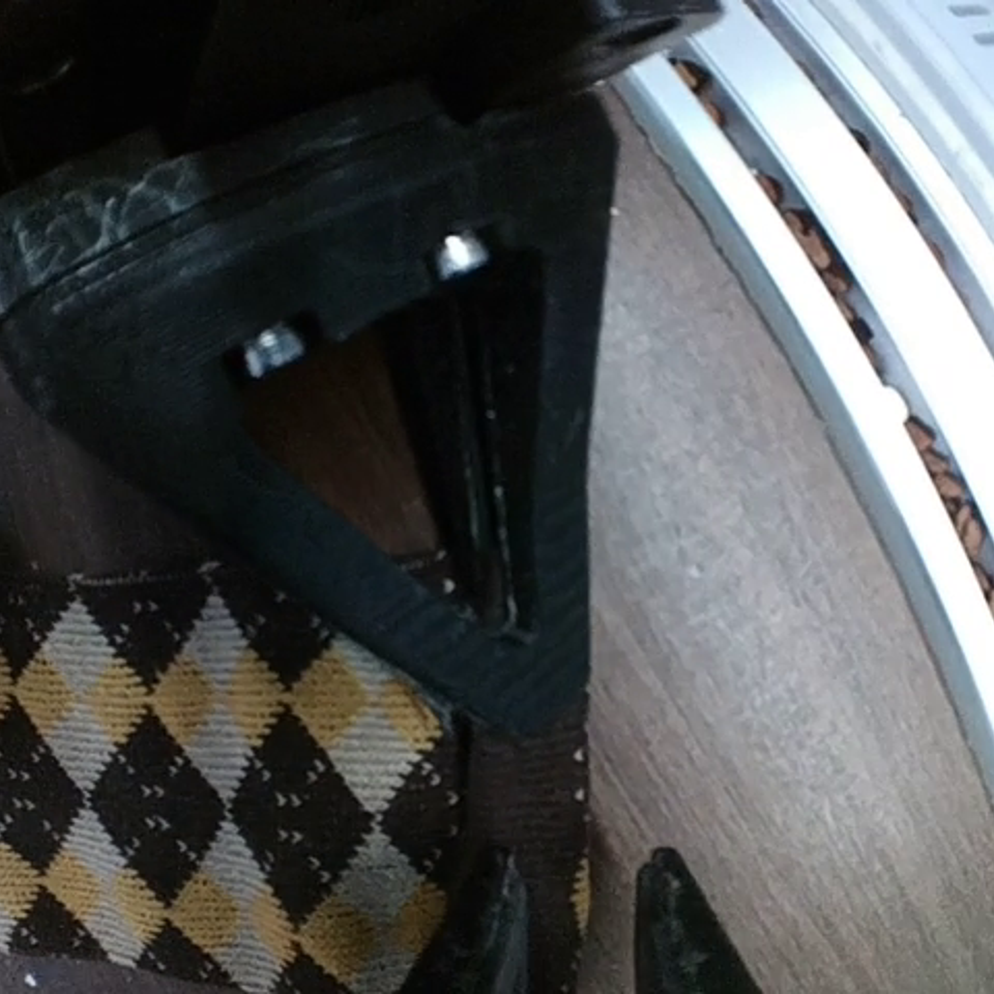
Q1. A curtain is raised over the photo from its bottom edge. Which of the checkered sock at 121,769 or the aluminium rail at 887,415 gets covered first?
A) the checkered sock B) the aluminium rail
A1. A)

Q2. Scanning this photo from bottom to top, which of the checkered sock at 121,769 or the aluminium rail at 887,415 do you reach last?
A) the aluminium rail B) the checkered sock
A2. A)

Q3. A vertical partition drawn in the image halfway between the aluminium rail at 887,415 and the checkered sock at 121,769 splits the picture in two. Which part holds the checkered sock at 121,769: left or right?
A) right B) left
A3. B)

Q4. Measuring horizontal pixel position from the image's left edge, is the checkered sock at 121,769 nearer to that edge than the aluminium rail at 887,415?
A) no B) yes
A4. B)

